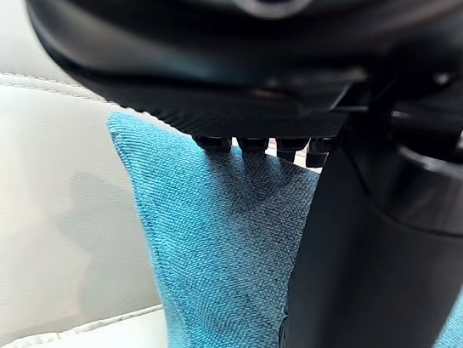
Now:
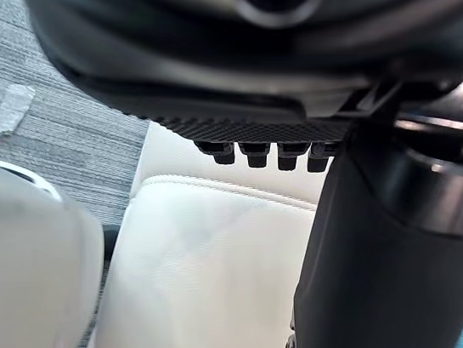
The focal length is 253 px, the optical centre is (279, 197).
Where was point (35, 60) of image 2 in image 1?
out of view
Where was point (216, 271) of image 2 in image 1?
out of view
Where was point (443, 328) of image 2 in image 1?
on the gripper
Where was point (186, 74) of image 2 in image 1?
moved
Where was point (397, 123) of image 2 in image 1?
moved
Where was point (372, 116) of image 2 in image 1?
on the gripper
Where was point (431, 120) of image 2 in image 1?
moved
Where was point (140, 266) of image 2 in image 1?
out of view
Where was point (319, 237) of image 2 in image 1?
on the gripper
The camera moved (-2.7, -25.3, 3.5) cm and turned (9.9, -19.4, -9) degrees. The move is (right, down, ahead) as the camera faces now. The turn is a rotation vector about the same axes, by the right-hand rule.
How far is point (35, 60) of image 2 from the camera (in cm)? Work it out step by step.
Same point in image 1: out of view, so can't triangulate
Depth ≈ 50.0 cm
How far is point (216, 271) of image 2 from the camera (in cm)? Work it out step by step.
Same point in image 1: out of view, so can't triangulate
Depth ≈ 22.9 cm
